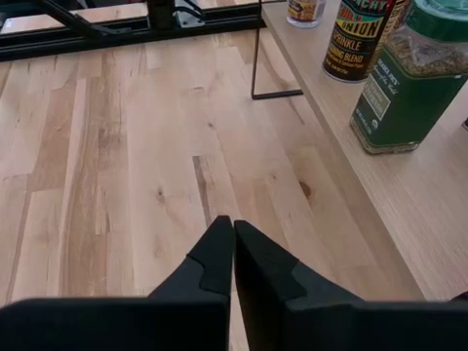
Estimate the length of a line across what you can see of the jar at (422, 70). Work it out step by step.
Physical size: about 5.5 cm
Opposite edges: (385, 44), (456, 94)
Apparent size = sqrt((456 - 385)^2 + (94 - 44)^2) = 87 px
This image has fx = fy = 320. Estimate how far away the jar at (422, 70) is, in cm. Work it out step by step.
Distance = focal length * physical size / apparent size = 320 * 5.5 / 87 = 20.2 cm
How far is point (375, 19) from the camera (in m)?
0.259
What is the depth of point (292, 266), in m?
0.071
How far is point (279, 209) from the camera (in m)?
0.394
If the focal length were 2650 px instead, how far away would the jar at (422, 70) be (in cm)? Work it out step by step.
Distance = focal length * physical size / apparent size = 2650 * 5.5 / 87 = 167.5 cm
